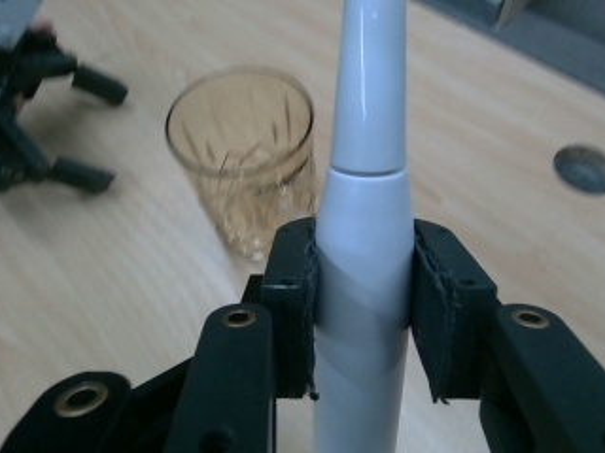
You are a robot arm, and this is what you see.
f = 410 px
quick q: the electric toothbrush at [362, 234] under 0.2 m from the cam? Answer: Yes.
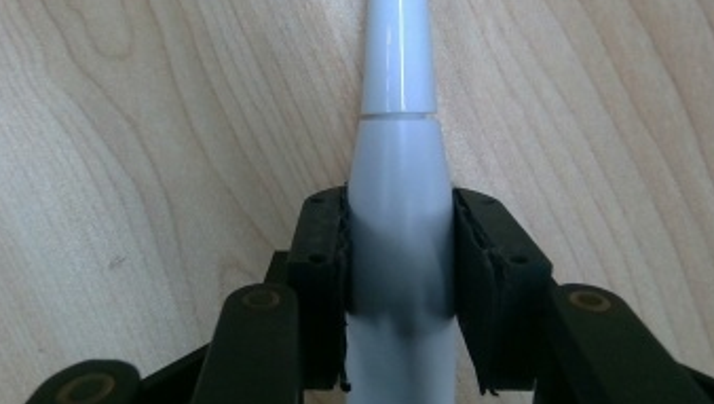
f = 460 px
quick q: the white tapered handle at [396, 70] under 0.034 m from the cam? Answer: No.
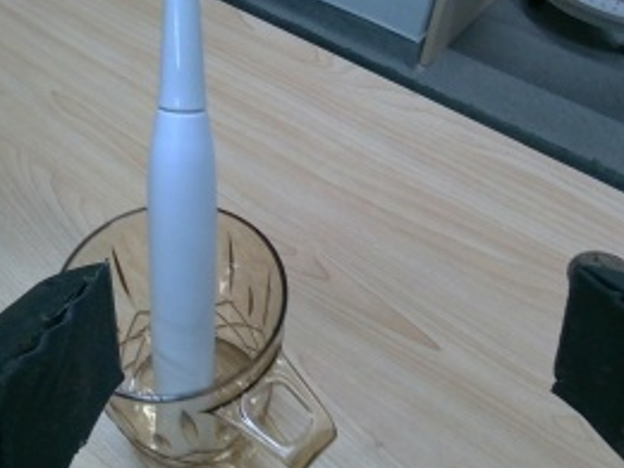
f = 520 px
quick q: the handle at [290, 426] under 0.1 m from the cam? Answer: No.
